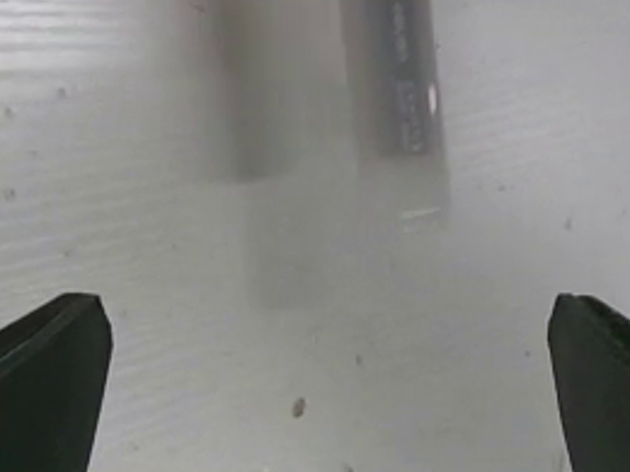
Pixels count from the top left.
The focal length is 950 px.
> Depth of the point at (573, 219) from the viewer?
34.2 centimeters
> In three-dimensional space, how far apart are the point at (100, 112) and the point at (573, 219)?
17.9 centimeters
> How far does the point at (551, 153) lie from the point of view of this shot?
33.8 centimeters
